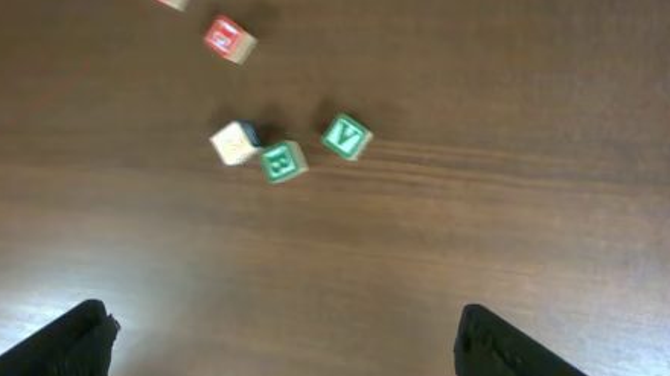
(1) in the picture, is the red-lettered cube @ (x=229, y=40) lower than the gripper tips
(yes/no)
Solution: No
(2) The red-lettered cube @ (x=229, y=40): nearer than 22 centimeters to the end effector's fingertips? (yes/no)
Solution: No
